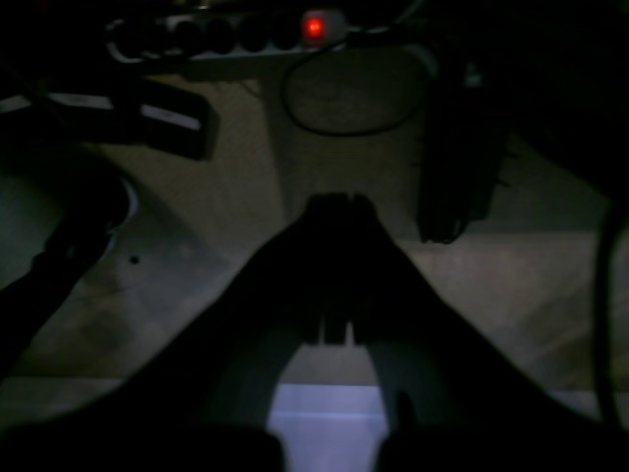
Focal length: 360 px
the point at (x=228, y=84) depth value: 66 cm
the point at (x=422, y=84) depth from viewpoint: 62 cm
viewer distance to the point at (x=280, y=78): 64 cm
camera proximity the point at (x=573, y=313) vs the point at (x=331, y=76): The point at (x=331, y=76)
the point at (x=263, y=135) distance from lens: 71 cm
depth reading for the point at (x=202, y=86): 67 cm
